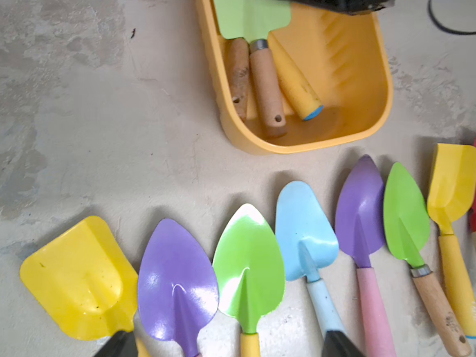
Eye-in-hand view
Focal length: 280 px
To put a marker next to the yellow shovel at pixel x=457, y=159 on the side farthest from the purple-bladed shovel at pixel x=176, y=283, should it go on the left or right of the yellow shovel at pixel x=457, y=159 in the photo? right
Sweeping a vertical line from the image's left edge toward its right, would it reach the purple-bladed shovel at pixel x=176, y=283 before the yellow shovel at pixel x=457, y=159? yes
